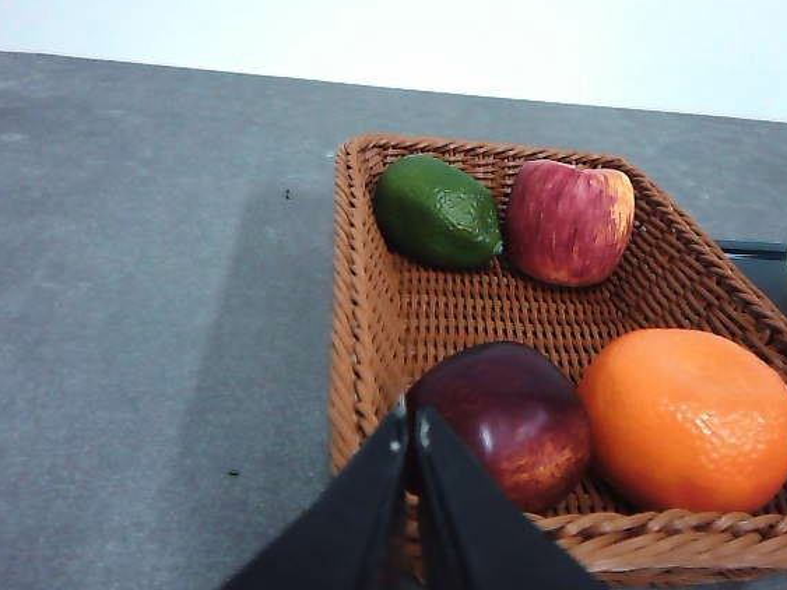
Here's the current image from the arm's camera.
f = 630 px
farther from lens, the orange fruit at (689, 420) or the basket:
The basket
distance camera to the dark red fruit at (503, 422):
199 millimeters
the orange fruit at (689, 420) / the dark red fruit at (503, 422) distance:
65 millimeters
